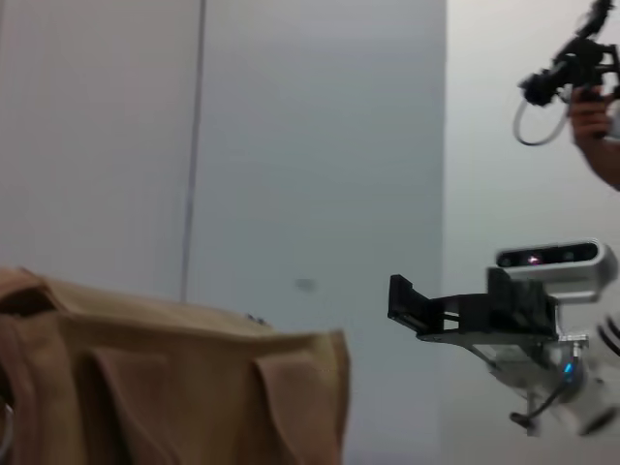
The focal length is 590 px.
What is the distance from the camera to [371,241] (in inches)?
35.28

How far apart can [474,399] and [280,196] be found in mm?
667

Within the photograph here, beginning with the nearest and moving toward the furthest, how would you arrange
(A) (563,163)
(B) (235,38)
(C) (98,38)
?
(C) (98,38)
(B) (235,38)
(A) (563,163)

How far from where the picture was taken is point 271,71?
993 millimetres

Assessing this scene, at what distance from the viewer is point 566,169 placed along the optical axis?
4.828 feet

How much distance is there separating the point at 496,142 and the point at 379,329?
33.26 inches

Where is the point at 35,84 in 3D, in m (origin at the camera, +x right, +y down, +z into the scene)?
(-0.275, -0.154, 0.611)

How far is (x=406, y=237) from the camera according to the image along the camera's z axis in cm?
88.1

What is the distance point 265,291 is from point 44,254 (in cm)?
37.8

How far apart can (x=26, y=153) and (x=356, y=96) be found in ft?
1.70

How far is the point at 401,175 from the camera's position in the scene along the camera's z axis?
0.90 metres

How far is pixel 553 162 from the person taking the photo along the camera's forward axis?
1481 mm

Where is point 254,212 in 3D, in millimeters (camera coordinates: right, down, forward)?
(-80, -37, 961)

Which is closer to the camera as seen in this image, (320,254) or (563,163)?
(320,254)

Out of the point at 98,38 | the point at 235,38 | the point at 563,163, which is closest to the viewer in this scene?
the point at 98,38

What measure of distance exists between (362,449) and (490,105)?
1022 millimetres

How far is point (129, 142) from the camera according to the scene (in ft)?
2.63

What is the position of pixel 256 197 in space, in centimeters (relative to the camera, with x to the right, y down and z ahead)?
(-7.7, -6.2, 96.4)

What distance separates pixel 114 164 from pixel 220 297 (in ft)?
0.96

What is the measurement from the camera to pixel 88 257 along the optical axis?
2.337 ft

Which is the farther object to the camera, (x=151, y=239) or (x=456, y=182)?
(x=456, y=182)

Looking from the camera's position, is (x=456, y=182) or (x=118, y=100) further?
(x=456, y=182)

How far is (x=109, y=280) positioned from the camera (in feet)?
2.50
